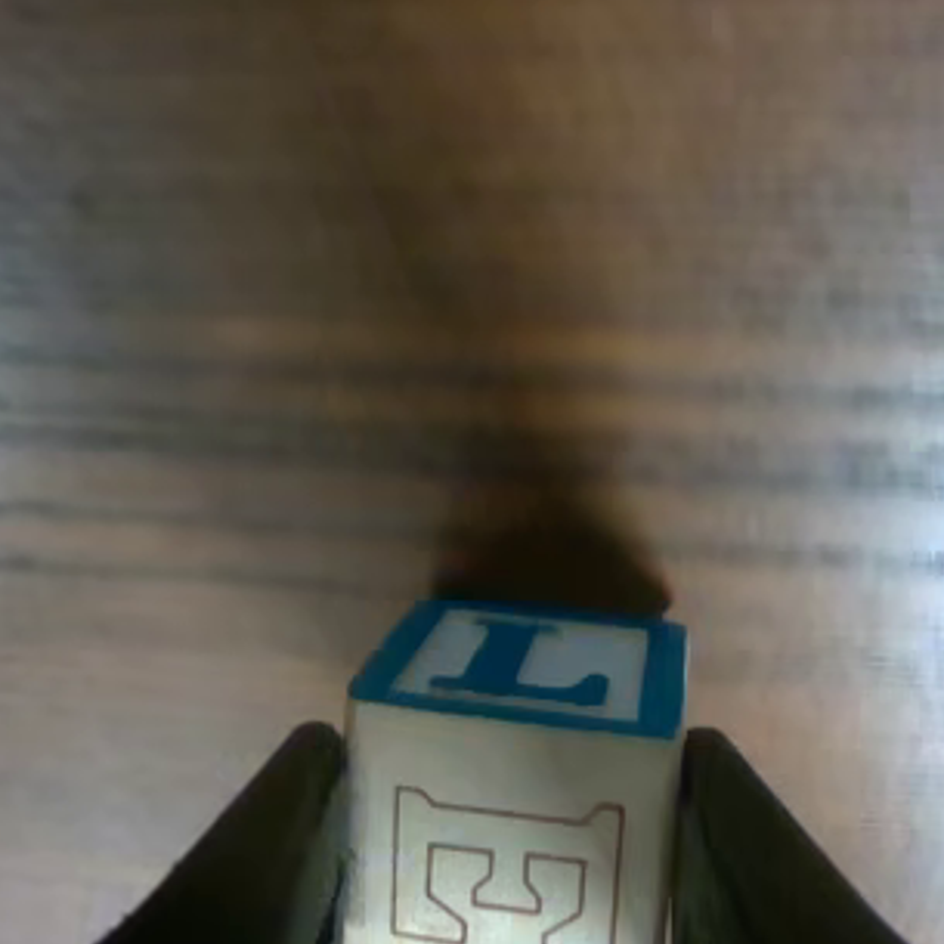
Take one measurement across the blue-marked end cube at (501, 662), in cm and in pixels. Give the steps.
True size: about 2.9 cm
Endpoints: (380, 649), (684, 682)
Apparent size = sqrt((684 - 380)^2 + (682 - 649)^2) = 306 px
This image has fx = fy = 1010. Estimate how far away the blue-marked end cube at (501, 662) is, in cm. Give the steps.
Distance from the camera = focal length * true size / apparent size = 1010 * 2.9 / 306 = 9.6 cm
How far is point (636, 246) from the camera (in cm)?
9.1
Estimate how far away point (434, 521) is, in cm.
11.1
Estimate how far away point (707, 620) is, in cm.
11.4
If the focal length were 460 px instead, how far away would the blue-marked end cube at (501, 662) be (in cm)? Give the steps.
Distance from the camera = focal length * true size / apparent size = 460 * 2.9 / 306 = 4.4 cm
